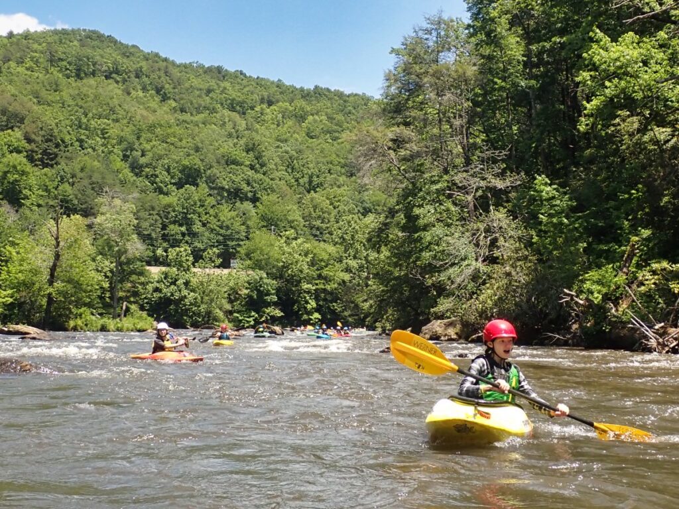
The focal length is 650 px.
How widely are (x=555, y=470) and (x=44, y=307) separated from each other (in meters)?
36.4

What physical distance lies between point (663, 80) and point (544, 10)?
9.07 metres

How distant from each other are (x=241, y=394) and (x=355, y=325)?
42.2m

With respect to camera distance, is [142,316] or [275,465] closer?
[275,465]

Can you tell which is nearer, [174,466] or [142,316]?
[174,466]

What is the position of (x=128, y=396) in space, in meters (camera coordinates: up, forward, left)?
(-1.80, 8.21, 2.67)

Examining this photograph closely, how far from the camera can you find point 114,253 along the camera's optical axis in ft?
146

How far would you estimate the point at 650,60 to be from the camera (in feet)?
55.0

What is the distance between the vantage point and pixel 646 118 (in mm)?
17000

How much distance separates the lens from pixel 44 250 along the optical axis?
36.1 metres

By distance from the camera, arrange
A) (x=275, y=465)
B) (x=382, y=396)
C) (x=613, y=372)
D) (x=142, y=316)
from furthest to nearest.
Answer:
(x=142, y=316)
(x=613, y=372)
(x=382, y=396)
(x=275, y=465)

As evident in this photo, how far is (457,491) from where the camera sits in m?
4.18

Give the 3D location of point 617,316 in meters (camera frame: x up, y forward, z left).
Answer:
(-1.49, 15.55, -6.67)

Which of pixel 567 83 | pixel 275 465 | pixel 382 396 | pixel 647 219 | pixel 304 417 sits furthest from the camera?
pixel 567 83

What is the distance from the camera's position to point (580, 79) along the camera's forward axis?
18516mm

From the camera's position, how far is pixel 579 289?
1736 centimetres

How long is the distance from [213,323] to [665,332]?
120ft

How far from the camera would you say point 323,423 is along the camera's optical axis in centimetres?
674

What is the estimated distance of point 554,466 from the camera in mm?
4914

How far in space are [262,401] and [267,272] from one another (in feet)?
155

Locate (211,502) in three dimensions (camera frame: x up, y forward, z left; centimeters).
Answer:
(-149, 389, 77)

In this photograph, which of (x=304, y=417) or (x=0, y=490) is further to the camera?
(x=304, y=417)

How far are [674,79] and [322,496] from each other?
47.7 ft
